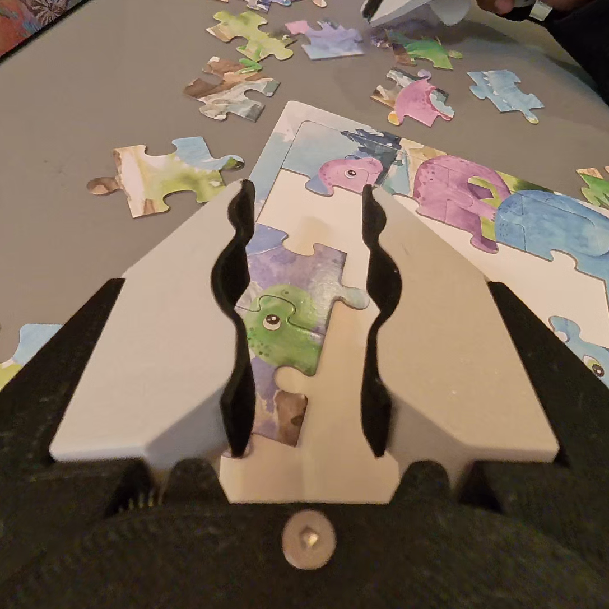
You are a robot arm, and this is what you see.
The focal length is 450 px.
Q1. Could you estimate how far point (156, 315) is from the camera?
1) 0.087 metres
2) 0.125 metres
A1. 1

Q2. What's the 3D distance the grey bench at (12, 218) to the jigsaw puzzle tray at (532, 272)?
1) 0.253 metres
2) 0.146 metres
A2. 1

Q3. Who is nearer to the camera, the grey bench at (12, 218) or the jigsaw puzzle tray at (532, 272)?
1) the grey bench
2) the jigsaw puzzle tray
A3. 1

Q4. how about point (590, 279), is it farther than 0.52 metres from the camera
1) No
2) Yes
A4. 1

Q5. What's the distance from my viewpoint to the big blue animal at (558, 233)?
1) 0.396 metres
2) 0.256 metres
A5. 2

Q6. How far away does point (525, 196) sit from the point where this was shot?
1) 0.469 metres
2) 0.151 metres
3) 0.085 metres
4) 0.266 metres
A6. 4

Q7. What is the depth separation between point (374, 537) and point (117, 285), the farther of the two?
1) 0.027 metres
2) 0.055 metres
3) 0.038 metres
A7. 3

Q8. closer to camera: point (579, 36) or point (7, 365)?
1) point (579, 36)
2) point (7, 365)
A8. 2

